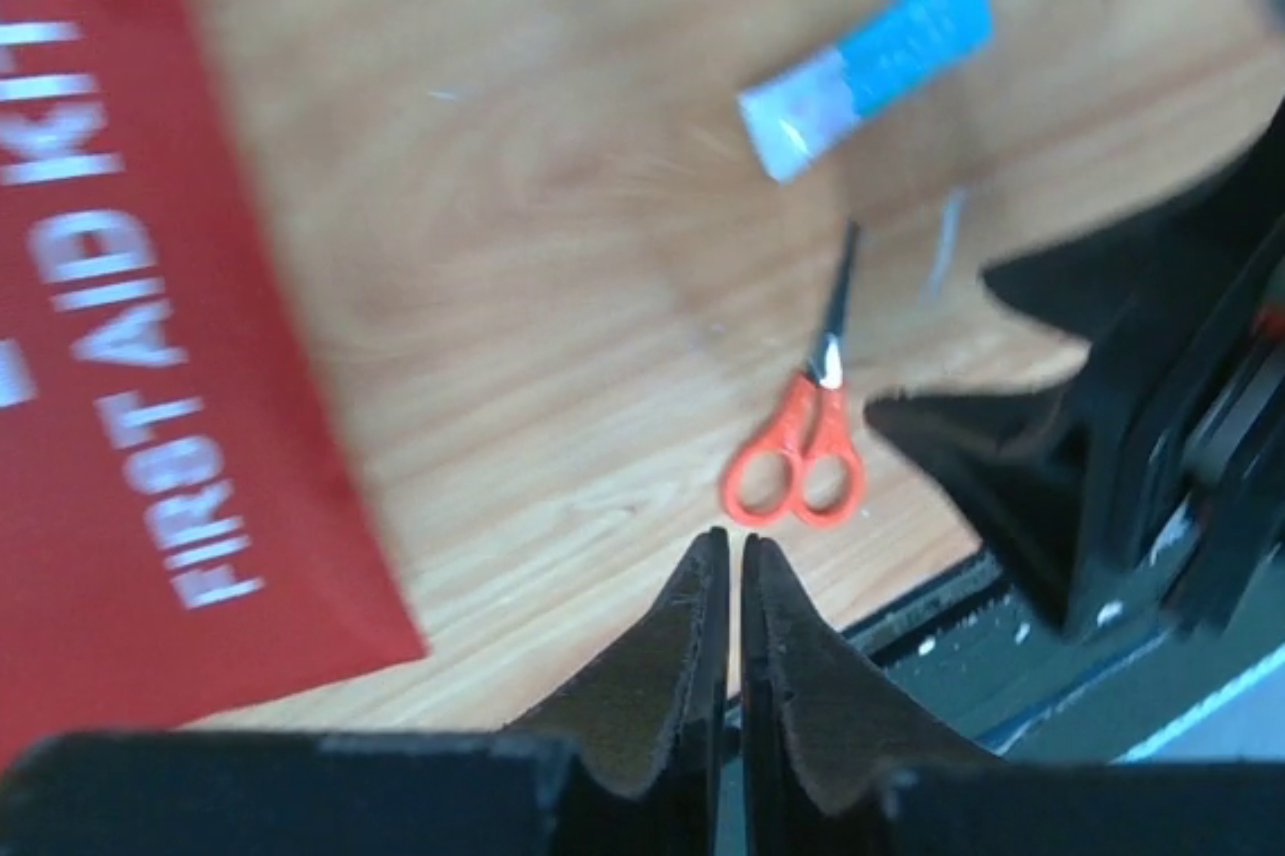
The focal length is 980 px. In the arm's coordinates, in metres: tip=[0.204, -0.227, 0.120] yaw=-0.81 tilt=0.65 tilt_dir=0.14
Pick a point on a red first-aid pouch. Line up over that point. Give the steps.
Red first-aid pouch: pixel (75, 552)
Spot straight below the gripper: (549, 352)
Error right in the image ≈ -0.101 m
Error up in the image ≈ -0.018 m
Image right, in the arm's axes = (cos(yaw), sin(yaw)) = (cos(-0.81), sin(-0.81)) = (0.689, -0.724)
Image up, in the arm's axes = (-sin(yaw), cos(yaw)) = (0.724, 0.689)
Move = error right · image right + error up · image up = -0.101 · (0.689, -0.724) + (-0.018) · (0.724, 0.689) = (-0.083, 0.061) m
Target = tip + move = (0.204, -0.227) + (-0.083, 0.061) = (0.121, -0.166) m
Distance to move = √((-0.083)² + 0.061²) = 0.103 m
Lined up already (within 0.02 m)? 0.103 ≥ 0.02, so no
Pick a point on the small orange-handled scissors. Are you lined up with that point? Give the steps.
Small orange-handled scissors: pixel (807, 430)
Spot straight below the gripper: (549, 352)
Error right in the image ≈ 0.076 m
Error up in the image ≈ -0.032 m
Image right, in the arm's axes = (cos(yaw), sin(yaw)) = (cos(-0.81), sin(-0.81)) = (0.689, -0.724)
Image up, in the arm's axes = (-sin(yaw), cos(yaw)) = (0.724, 0.689)
Move = error right · image right + error up · image up = 0.076 · (0.689, -0.724) + (-0.032) · (0.724, 0.689) = (0.029, -0.077) m
Target = tip + move = (0.204, -0.227) + (0.029, -0.077) = (0.233, -0.304) m
Distance to move = √(0.029² + (-0.077)²) = 0.082 m
Lined up (within 0.02 m)? 0.082 ≥ 0.02, so no
